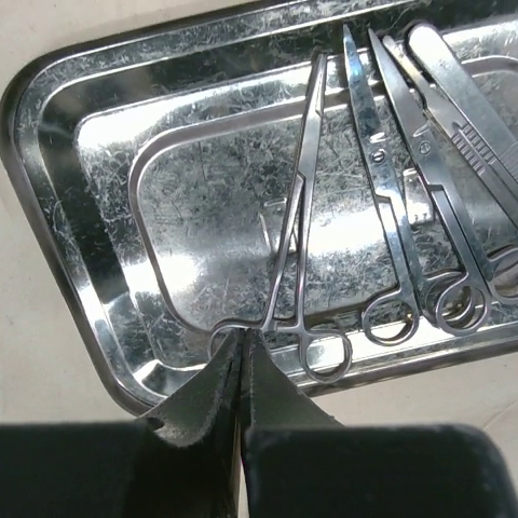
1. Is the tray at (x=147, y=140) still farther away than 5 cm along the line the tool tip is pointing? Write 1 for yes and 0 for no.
1
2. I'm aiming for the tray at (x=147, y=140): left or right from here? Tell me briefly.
Left, I think.
